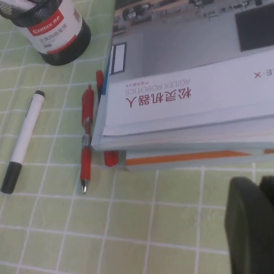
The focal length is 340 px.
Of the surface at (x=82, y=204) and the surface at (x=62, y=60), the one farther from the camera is the surface at (x=62, y=60).
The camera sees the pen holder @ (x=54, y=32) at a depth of 44.8cm.
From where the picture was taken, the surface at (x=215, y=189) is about 33.9cm away.
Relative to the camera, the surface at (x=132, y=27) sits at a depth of 39.0cm.
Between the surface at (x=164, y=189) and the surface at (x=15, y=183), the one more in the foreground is the surface at (x=164, y=189).
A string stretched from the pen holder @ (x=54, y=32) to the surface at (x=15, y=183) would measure 20.1cm.
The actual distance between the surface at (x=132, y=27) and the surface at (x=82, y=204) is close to 20.6cm.
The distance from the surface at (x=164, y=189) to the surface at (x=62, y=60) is 24.8cm.
